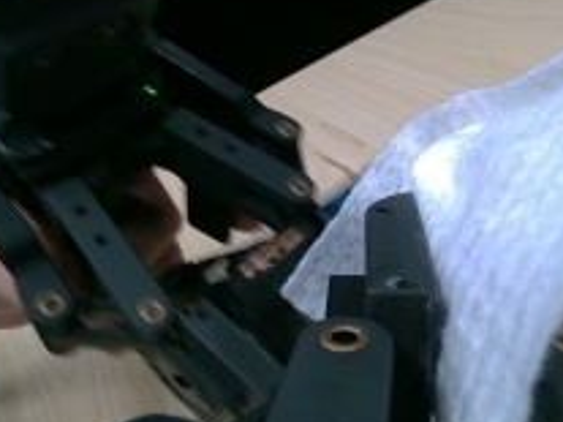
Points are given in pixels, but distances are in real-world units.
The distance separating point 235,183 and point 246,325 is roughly 0.046 metres.
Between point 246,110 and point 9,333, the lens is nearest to point 246,110.
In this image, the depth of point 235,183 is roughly 0.176 metres.
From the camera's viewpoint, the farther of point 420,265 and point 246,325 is point 246,325.
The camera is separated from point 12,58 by 0.134 metres.
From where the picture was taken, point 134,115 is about 0.172 metres away.
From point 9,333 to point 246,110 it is 0.270 metres.
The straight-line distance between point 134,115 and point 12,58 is 0.042 metres.
